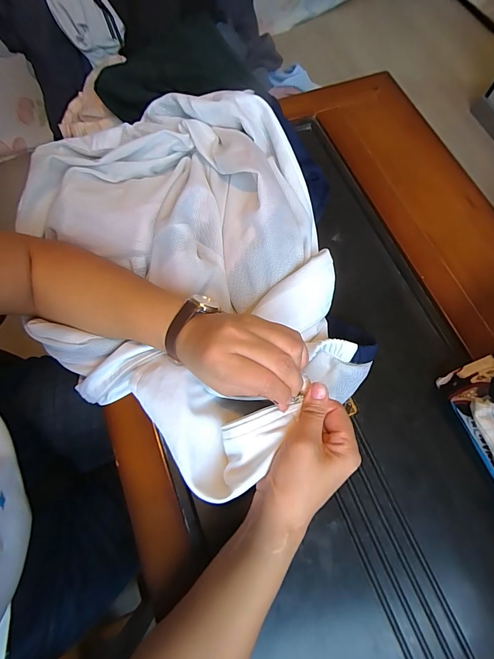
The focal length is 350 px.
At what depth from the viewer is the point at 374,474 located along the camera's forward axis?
0.391 meters

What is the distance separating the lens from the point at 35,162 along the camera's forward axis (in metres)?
0.415

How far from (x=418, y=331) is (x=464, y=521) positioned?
218mm

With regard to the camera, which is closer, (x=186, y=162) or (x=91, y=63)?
(x=186, y=162)

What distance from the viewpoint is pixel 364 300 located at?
0.459 meters

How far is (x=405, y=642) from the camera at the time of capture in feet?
1.114

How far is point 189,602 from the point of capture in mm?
294

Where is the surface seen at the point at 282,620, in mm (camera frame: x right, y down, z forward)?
(35, 282, 344)

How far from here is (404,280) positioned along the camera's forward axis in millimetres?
472

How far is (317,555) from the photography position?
359 millimetres

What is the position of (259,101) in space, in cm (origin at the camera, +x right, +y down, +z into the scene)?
(1.6, -28.8, 44.1)

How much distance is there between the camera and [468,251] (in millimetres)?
492

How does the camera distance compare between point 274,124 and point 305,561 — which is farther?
point 274,124

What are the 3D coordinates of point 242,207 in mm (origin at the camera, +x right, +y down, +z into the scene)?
(-5, -147, 420)

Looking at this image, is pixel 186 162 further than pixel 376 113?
No

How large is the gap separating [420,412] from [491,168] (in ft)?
5.460

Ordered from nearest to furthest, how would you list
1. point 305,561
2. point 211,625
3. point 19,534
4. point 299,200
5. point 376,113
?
point 211,625, point 19,534, point 305,561, point 299,200, point 376,113

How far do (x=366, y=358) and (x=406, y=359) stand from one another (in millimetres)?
74

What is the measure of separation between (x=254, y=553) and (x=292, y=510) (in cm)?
4.6

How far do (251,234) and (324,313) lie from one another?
0.124 meters

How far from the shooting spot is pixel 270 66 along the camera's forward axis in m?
0.721

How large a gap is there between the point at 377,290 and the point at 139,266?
11.99 inches

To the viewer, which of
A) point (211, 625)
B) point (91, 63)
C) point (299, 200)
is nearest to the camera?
point (211, 625)
